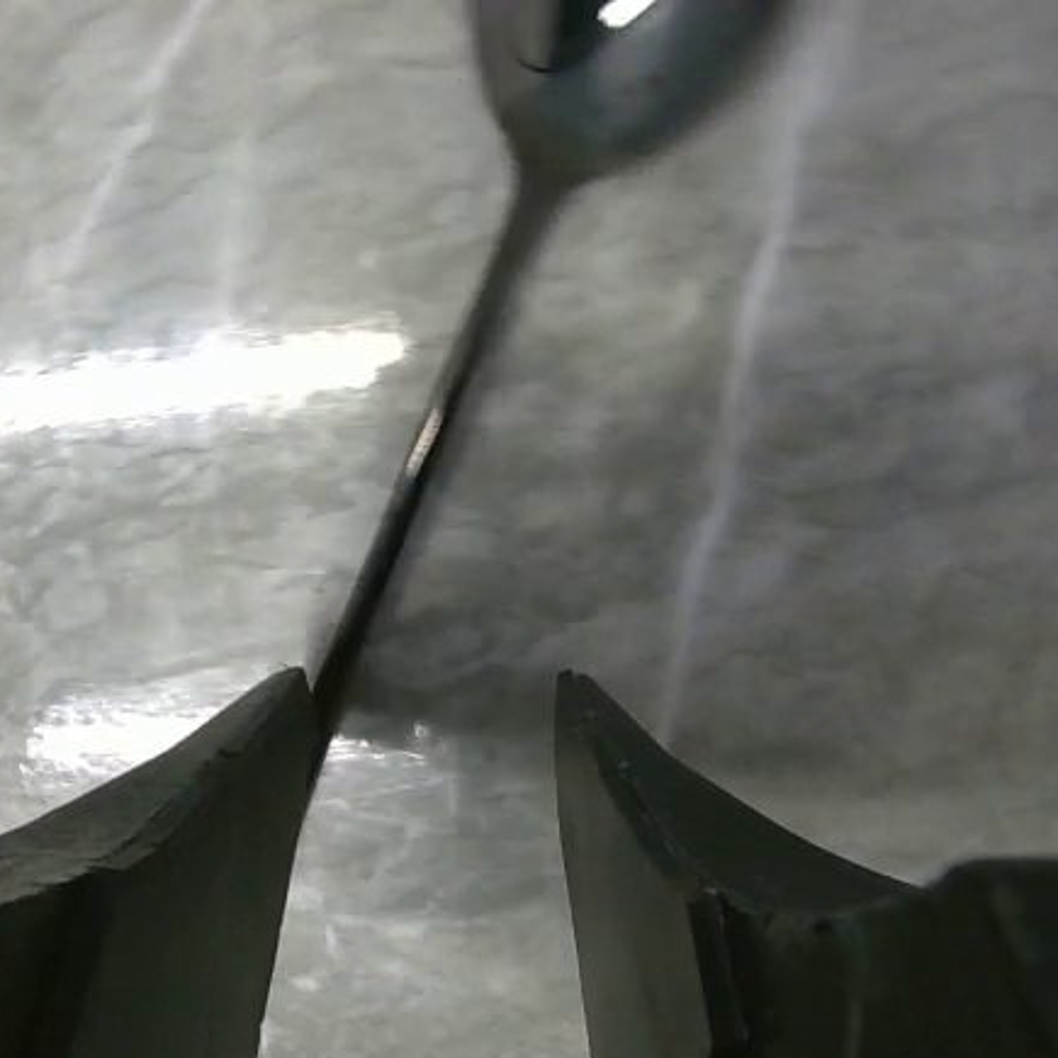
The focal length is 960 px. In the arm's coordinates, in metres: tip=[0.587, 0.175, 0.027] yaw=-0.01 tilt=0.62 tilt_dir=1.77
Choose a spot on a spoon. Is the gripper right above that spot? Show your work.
Spoon: pixel (597, 83)
Spot straight below the gripper: (433, 684)
Offset right in the picture ≈ 0.023 m
Offset up in the picture ≈ 0.087 m
Picture right, in the arm's axes = (cos(yaw), sin(yaw)) = (cos(-0.01), sin(-0.01)) = (1.000, -0.010)
Picture up, in the arm's axes = (-sin(yaw), cos(yaw)) = (0.010, 1.000)
Move = offset right × picture right + offset up × picture up = 0.023 × (1.000, -0.010) + 0.087 × (0.010, 1.000) = (0.024, 0.087) m
New position = tip + move = (0.587, 0.175) + (0.024, 0.087) = (0.611, 0.262) m
Distance to move = √(0.024² + 0.087²) = 0.090 m
Lined up (within 0.02 m)? 0.090 ≥ 0.02, so no
